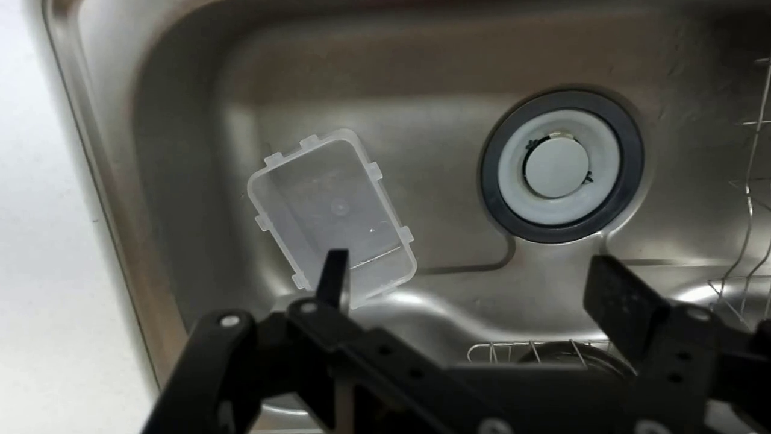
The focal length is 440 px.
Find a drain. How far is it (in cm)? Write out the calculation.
Position in the image: (563, 152)
Opposite edges: (481, 166), (642, 166)
Apparent size = 642 - 481 = 161 px
Real size ~ 19.1 cm
Distance from the camera = focal length * real size / apparent size = 440 * 19.1 / 161 = 52.2 cm
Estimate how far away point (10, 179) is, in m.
0.321
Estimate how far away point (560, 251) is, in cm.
56.1
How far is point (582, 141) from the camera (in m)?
0.531
